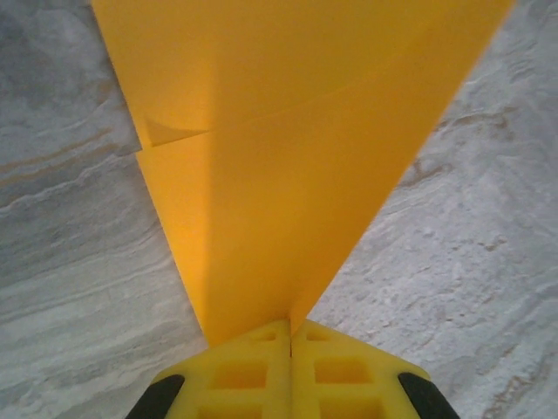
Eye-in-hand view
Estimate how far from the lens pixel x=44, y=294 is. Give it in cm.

7.3cm

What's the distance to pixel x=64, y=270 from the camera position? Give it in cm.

7.5cm

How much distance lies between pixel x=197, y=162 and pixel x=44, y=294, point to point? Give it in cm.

4.4cm

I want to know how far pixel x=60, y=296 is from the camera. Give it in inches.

2.9in

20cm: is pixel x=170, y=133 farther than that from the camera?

no

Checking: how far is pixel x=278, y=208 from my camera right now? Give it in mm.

91mm

